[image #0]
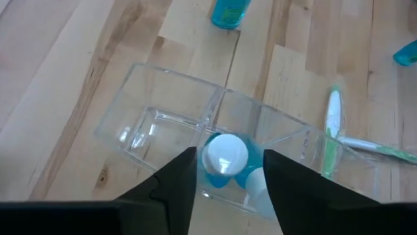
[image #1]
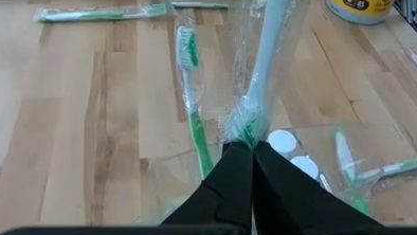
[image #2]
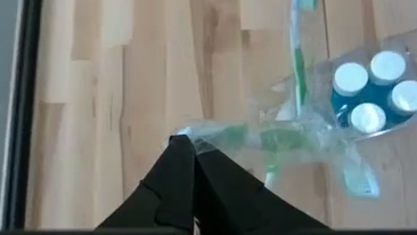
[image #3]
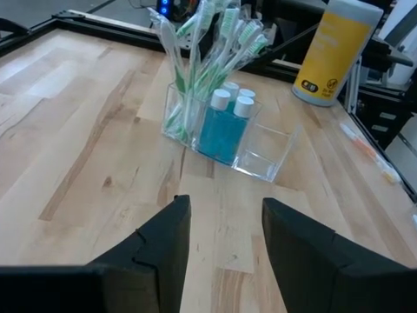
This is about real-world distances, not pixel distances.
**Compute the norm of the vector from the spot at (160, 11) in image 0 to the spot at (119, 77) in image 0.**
about 92 mm

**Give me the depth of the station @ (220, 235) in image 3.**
about 270 mm

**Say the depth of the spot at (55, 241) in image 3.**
about 230 mm

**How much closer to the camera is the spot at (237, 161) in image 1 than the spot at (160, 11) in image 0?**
152 mm

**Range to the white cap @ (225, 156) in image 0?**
about 112 mm

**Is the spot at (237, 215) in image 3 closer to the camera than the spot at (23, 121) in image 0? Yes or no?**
no

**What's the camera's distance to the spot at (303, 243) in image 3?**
about 73 mm

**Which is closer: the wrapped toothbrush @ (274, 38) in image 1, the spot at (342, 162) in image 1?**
the wrapped toothbrush @ (274, 38) in image 1

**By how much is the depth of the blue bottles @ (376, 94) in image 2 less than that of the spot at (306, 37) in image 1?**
217 mm

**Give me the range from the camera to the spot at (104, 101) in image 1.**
about 406 mm

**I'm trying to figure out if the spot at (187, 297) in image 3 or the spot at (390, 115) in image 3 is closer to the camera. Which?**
the spot at (187, 297) in image 3

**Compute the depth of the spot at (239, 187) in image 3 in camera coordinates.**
about 320 mm

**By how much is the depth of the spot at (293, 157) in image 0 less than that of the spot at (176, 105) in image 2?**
198 mm

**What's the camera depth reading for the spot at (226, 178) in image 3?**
about 325 mm

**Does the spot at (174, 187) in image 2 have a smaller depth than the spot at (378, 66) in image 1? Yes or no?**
yes

